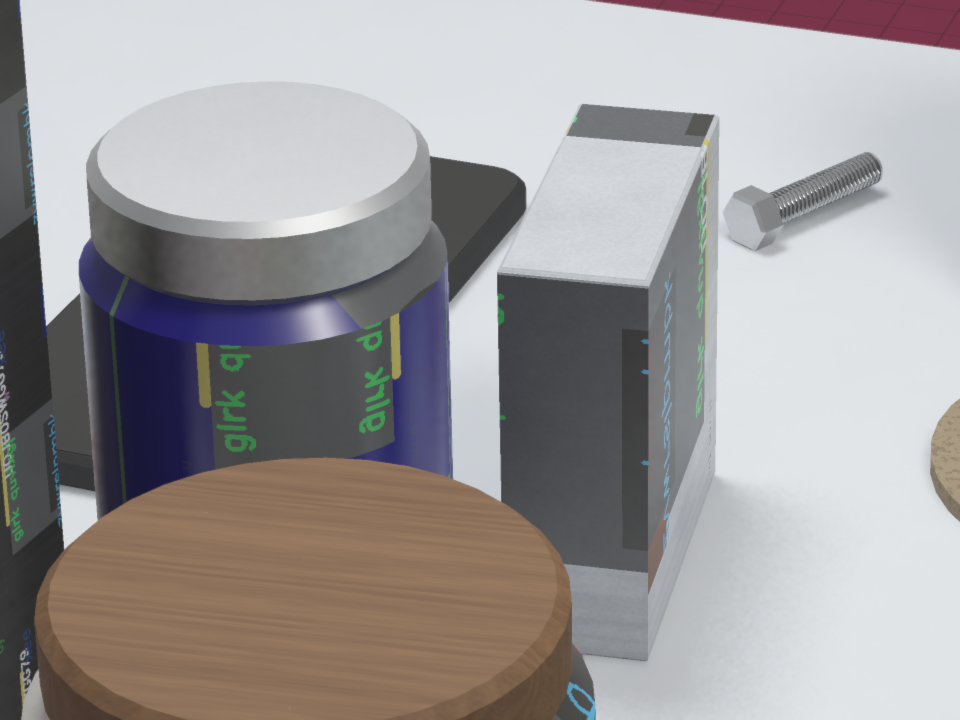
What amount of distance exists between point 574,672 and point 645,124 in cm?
23.2

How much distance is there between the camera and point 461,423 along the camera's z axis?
84.9cm

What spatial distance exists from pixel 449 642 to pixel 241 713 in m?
0.03

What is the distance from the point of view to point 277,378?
0.64m

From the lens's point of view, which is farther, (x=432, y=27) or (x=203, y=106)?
(x=432, y=27)

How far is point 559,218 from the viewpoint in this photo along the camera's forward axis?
29.49 inches

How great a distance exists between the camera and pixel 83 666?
54.4 cm

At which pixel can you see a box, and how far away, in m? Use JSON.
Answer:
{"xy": [614, 362], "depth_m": 0.736}

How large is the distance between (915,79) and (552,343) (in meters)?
0.28

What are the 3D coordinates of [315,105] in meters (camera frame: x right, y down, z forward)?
(-0.028, -0.043, 0.668)

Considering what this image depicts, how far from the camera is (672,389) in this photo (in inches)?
30.07

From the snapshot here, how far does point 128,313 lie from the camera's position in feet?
2.12

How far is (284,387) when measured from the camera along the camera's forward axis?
641 millimetres

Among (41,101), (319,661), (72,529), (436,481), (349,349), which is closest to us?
(319,661)

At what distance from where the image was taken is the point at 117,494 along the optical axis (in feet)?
2.18

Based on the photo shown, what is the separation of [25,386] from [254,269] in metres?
0.04

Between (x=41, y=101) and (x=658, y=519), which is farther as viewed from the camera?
(x=41, y=101)

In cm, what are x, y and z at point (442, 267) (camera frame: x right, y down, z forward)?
(-0.6, -1.5, 65.9)
